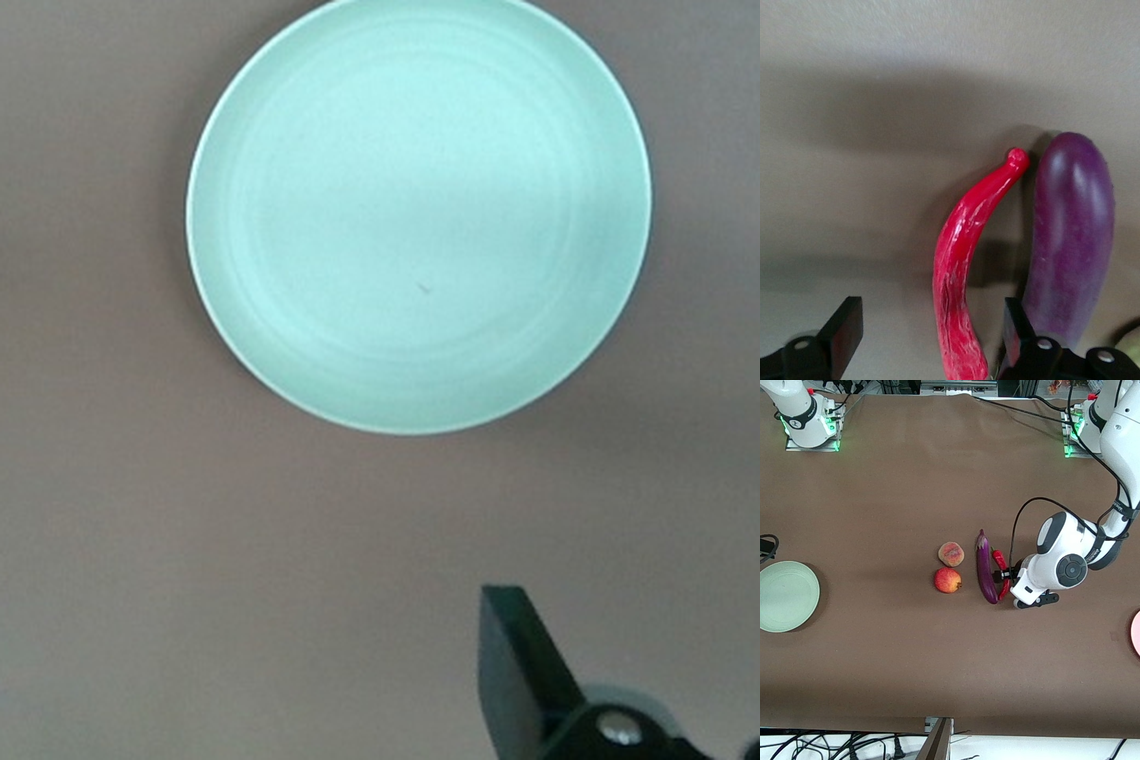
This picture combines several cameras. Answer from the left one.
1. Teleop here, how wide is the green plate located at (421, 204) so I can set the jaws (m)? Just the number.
0.225
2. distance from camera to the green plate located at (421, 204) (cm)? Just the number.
42.5
